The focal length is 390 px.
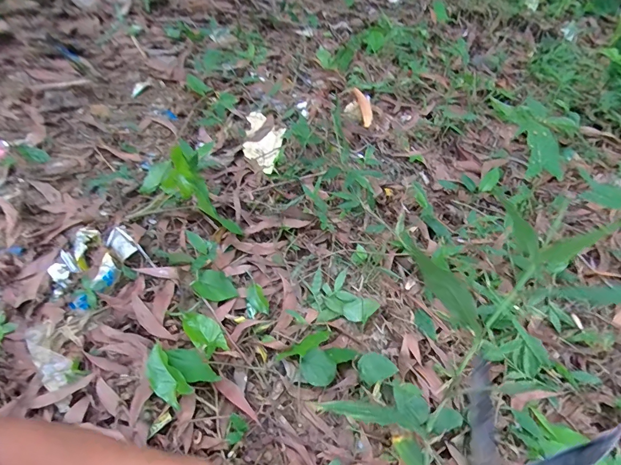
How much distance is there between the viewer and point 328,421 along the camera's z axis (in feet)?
1.976

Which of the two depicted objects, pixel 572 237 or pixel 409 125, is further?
pixel 409 125

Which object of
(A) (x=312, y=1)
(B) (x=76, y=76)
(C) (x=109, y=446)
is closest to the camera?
(C) (x=109, y=446)

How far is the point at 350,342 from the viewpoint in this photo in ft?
2.314

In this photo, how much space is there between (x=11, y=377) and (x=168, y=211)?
372 millimetres

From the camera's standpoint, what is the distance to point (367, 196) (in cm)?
84.3

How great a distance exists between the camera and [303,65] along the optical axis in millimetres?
1225

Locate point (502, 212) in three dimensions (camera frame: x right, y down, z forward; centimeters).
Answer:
(45.5, -4.9, 92.6)

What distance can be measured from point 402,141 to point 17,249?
90.3cm

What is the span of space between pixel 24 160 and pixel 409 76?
102.4 cm

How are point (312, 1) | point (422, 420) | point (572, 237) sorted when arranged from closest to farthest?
1. point (422, 420)
2. point (572, 237)
3. point (312, 1)

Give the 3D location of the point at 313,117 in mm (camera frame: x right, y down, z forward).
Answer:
(9, -312, 1059)

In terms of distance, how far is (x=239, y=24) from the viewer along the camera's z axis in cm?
134.6

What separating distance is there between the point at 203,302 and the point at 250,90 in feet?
2.217

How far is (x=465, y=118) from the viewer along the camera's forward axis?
1.154 meters

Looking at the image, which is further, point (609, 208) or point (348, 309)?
point (609, 208)

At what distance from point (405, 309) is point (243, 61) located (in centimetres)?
89.7

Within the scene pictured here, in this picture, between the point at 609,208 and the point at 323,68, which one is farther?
the point at 323,68

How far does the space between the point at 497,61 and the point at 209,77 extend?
111.4 cm

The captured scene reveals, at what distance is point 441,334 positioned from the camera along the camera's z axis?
2.408 ft

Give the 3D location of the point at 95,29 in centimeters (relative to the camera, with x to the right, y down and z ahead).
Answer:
(-72.4, -68.3, 131.4)

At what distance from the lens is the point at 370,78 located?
1.203 meters

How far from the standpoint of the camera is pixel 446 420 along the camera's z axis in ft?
1.937
